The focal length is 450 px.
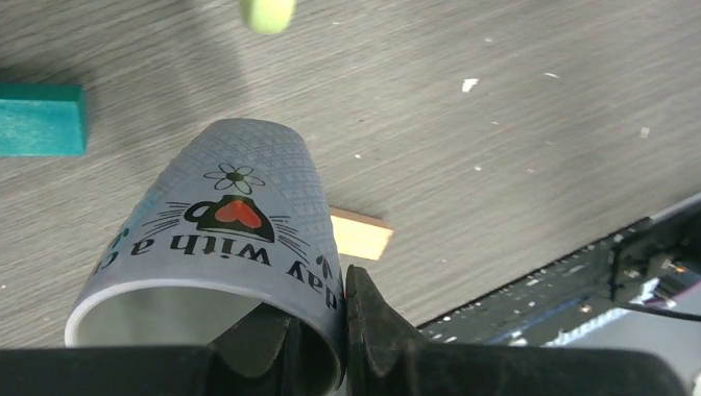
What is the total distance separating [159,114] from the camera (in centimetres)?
22.3

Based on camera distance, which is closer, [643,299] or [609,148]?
[609,148]

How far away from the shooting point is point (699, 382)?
672 millimetres

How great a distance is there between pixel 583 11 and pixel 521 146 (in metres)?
0.09

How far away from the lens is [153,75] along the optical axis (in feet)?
0.70

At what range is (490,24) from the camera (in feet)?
0.90

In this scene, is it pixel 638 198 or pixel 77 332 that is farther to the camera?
pixel 638 198

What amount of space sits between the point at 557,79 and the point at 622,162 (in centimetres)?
11.9

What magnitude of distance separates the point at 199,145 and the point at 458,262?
26.8 cm

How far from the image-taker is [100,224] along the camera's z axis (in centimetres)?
23.5

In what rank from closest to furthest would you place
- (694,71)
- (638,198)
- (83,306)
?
1. (83,306)
2. (694,71)
3. (638,198)

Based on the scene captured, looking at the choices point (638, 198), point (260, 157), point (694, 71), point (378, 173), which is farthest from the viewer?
point (638, 198)

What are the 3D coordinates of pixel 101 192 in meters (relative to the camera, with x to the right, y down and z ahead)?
(-0.129, -0.003, 0.228)

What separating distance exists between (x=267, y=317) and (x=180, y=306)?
51mm

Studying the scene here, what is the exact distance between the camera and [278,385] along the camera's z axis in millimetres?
67

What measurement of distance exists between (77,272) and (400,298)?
0.734 feet

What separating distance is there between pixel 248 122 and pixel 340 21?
0.11 m

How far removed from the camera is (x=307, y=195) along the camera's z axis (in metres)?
0.13

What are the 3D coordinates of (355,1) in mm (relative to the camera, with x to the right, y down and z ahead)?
(2, -101, 236)

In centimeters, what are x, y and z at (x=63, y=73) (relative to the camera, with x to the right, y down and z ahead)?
(-12.9, -5.6, 19.9)

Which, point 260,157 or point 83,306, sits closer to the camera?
point 83,306

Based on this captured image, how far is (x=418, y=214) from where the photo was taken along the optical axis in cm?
32.0

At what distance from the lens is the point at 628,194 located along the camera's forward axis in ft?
1.32
